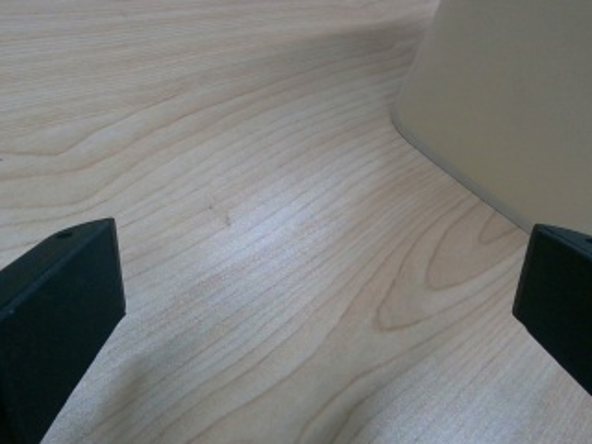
(1) distance the point at (263, 296) and the point at (171, 308)
Give it in cm. No need to be exact. Tell me briefly.
Solution: About 3 cm.
(2) What is the distance between the camera and the point at (237, 304)? Give it in cm. No need to be exact. Answer in a sentence.
Solution: The point at (237, 304) sits about 12 cm away.
(3) what depth is the point at (263, 296) at
Give it in cm. No need to be exact. Answer in a sentence.
Solution: It's roughly 13 cm from the lens.
